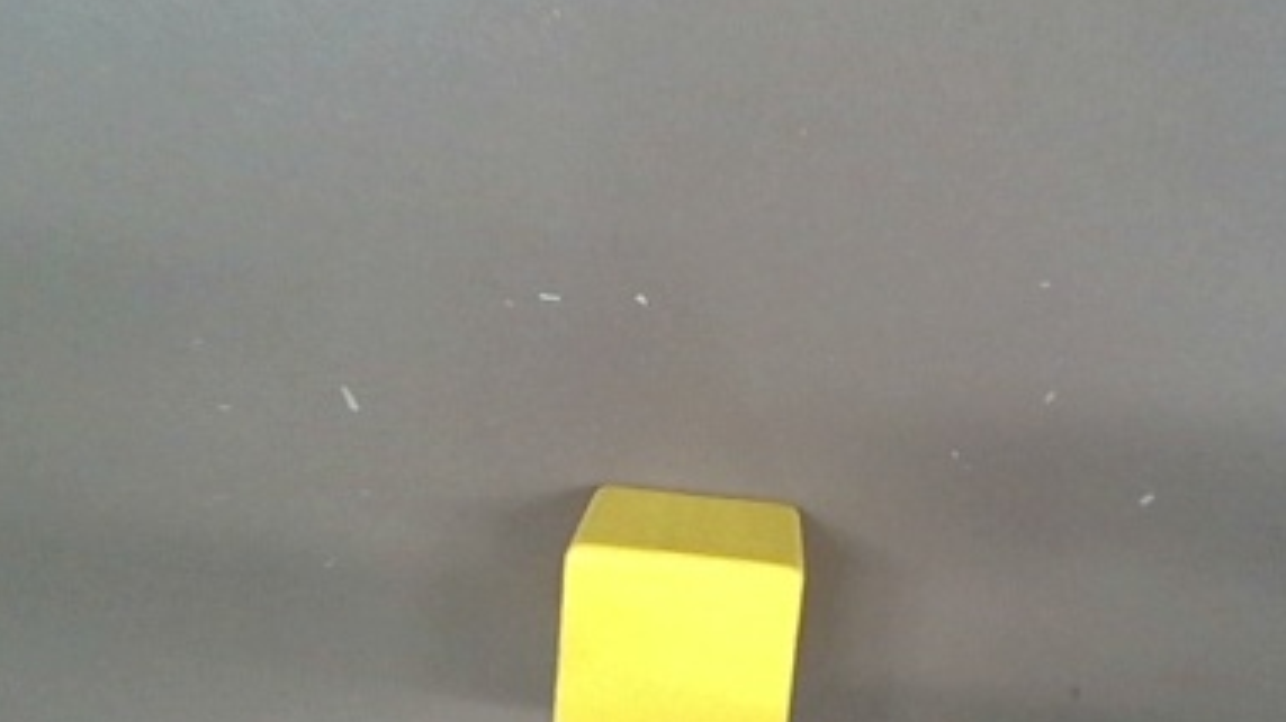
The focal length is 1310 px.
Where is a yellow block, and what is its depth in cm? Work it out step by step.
Pixel: (680, 578)
Edge pixels: (562, 622), (794, 646)
Apparent size = sqrt((794 - 562)**2 + (646 - 622)**2) = 233 px
Physical size ~ 4.9 cm
Distance = focal length * physical size / apparent size = 1310 * 4.9 / 233 = 27.5 cm
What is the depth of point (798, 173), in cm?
30.2
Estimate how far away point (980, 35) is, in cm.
29.5
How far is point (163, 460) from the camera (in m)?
0.31
